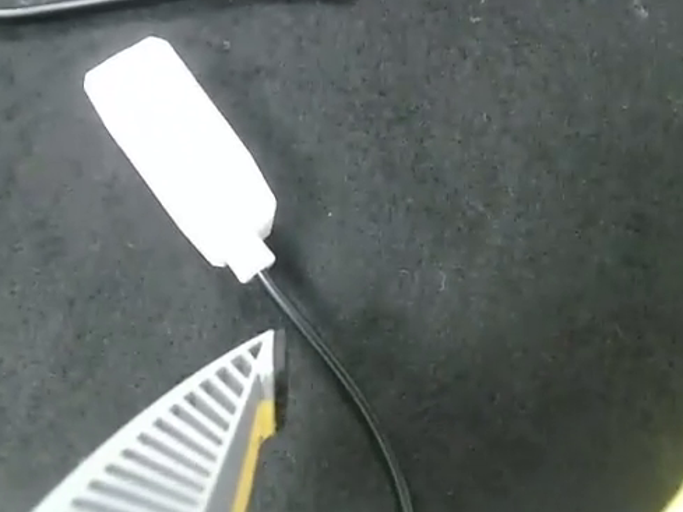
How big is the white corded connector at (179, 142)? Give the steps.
True size ~ 5.8 cm
Endpoints: (117, 55), (268, 267)
Size in pixels = sqrt((268 - 117)**2 + (267 - 55)**2) = 260 px
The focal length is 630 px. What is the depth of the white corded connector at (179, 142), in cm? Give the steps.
Distance from the camera = focal length * true size / size in pixels = 630 * 5.8 / 260 = 14.1 cm
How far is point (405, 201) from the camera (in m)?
0.168
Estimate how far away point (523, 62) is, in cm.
17.6
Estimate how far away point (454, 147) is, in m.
0.171
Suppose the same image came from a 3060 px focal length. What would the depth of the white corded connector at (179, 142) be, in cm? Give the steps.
Distance from the camera = focal length * true size / size in pixels = 3060 * 5.8 / 260 = 68.3 cm
